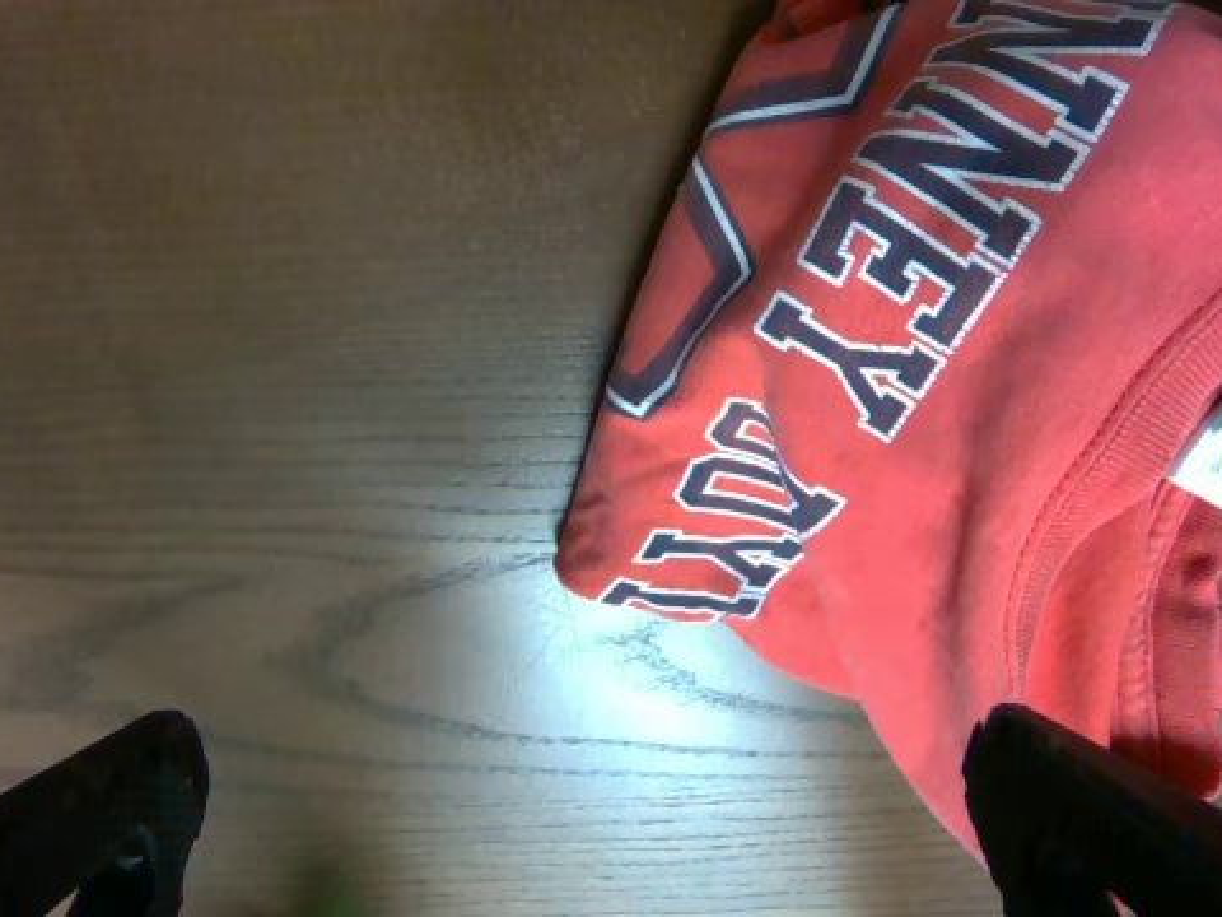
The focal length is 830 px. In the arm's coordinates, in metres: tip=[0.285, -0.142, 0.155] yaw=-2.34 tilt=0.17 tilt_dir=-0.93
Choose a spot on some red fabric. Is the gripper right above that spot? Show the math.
Red fabric: at (1009, 571)
Going straight down, the gripper lands at: (571, 415)
Error right in the image: about 0.106 m
Error up in the image: about -0.022 m
Image right, in the arm's axes = (cos(yaw), sin(yaw)) = (cos(-2.34), sin(-2.34)) = (-0.696, -0.718)
Image up, in the arm's axes = (-sin(yaw), cos(yaw)) = (0.718, -0.696)
Move = error right * image right + error up * image up = 0.106 * (-0.696, -0.718) + (-0.022) * (0.718, -0.696) = (-0.090, -0.061) m
Target = tip + move = (0.285, -0.142) + (-0.090, -0.061) = (0.195, -0.203) m
Length of the move = sqrt((-0.090)^2 + (-0.061)^2) = 0.109 m
Lined up (within 0.02 m)? 0.109 >= 0.02, so no
